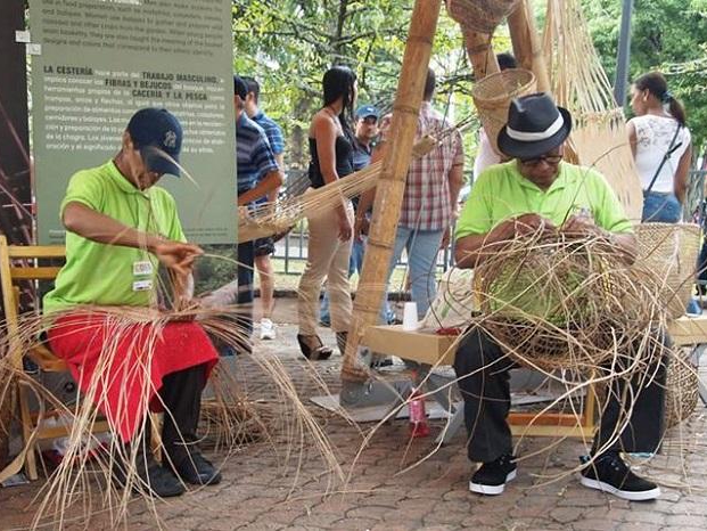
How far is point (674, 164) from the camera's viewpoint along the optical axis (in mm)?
5683

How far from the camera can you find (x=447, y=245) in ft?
22.0

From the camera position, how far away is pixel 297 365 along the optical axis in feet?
17.1

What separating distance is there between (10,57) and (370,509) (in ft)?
7.29

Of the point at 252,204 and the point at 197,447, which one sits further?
the point at 252,204

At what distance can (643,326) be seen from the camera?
2.94m

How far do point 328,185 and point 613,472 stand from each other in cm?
204

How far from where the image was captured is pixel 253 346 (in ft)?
10.4

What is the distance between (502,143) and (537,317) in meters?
0.80

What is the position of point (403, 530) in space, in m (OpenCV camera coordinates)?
(0.16, 0.83, 2.96)

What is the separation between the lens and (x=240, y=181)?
17.1ft

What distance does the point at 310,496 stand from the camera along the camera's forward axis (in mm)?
3246

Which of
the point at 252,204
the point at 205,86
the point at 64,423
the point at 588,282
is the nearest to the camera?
the point at 588,282

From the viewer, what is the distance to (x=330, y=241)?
5303 mm

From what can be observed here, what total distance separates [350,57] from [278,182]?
4291 millimetres

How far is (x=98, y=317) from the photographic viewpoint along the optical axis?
10.2 ft

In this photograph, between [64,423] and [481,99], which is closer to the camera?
[64,423]

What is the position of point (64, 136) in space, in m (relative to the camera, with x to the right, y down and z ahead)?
(-1.17, -0.52, 3.81)

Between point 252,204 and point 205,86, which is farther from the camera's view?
point 252,204

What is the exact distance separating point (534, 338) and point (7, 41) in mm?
2325

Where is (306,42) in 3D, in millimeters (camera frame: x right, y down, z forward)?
(-433, -2065, 8783)

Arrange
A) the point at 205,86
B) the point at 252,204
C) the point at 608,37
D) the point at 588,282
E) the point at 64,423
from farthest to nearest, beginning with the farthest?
the point at 608,37 → the point at 252,204 → the point at 205,86 → the point at 64,423 → the point at 588,282

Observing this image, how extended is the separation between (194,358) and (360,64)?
251 inches
